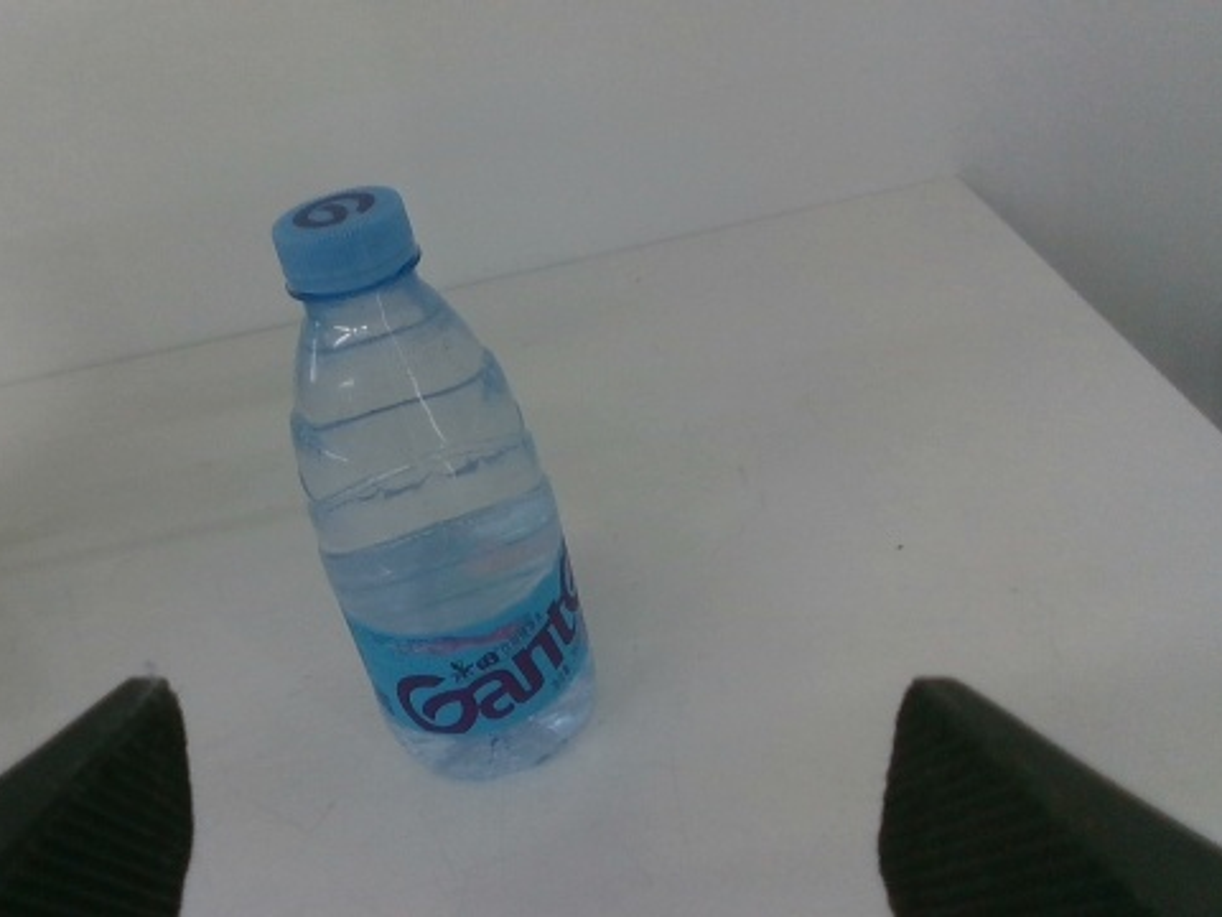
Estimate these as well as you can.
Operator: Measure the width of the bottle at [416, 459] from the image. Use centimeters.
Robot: 6.0 cm
